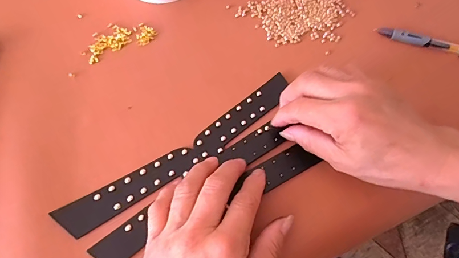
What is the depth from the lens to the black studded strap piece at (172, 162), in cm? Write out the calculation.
Opposite edges: (59, 223), (287, 84)
Actual size parallel to the image plane ≈ 22.7 cm
Size in the image = √((287 − 59)² + (223 − 84)²) = 267 px
Focal length ≈ 340 px
Depth = focal length × actual size ÷ size in the image = 340 × 22.7 ÷ 267 = 28.9 cm
